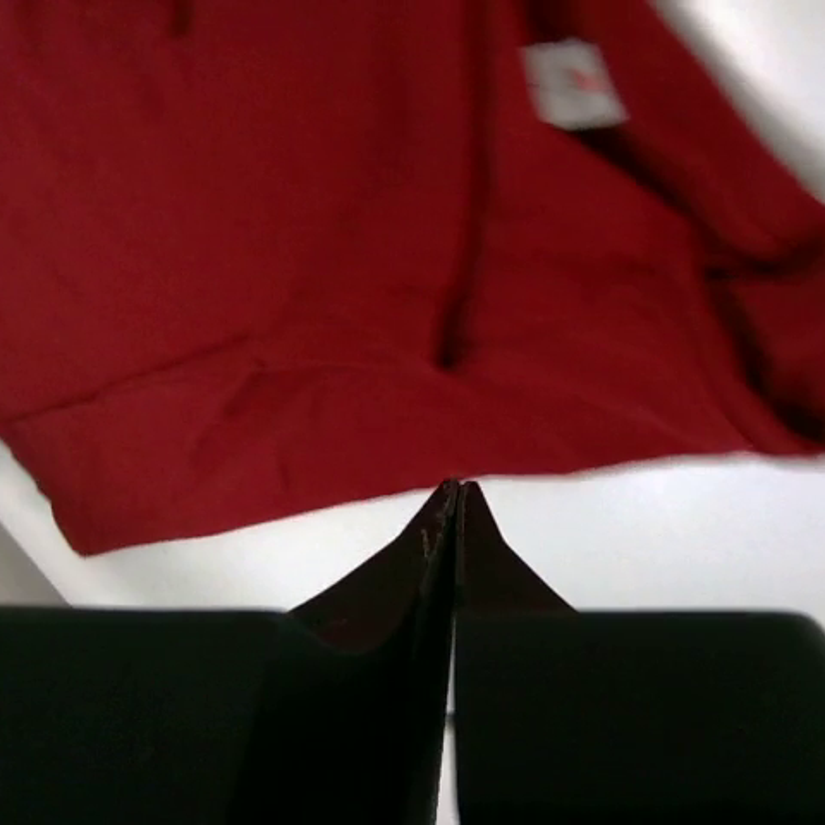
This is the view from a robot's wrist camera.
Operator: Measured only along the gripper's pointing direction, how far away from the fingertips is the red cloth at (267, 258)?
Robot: Approx. 6 in
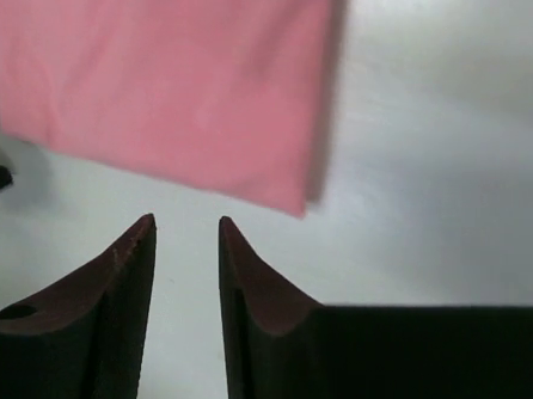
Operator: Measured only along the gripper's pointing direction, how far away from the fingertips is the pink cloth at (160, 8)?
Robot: Approx. 5 in
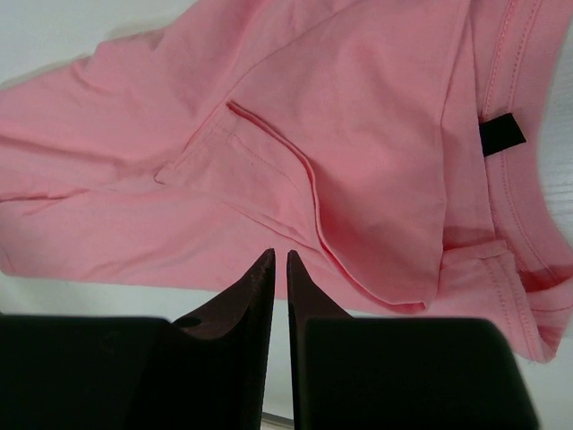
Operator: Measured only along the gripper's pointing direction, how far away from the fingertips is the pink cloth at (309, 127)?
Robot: Approx. 3 in
